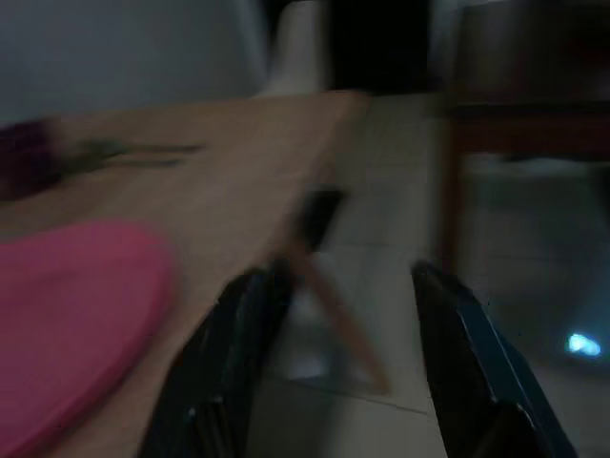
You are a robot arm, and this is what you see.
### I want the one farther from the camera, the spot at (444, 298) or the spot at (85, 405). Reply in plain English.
I think the spot at (85, 405).

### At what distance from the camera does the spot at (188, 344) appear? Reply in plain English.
That's 7.6 cm.

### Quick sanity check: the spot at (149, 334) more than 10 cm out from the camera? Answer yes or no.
yes

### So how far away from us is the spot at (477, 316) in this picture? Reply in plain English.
It's about 7.7 cm away.

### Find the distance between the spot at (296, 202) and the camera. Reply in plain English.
About 36.5 cm.

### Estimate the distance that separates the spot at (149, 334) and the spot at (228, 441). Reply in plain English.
~20.7 cm

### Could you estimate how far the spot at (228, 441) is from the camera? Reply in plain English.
Somewhere near 6.7 cm.

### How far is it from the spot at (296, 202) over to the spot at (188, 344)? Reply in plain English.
Looks like 29.3 cm.

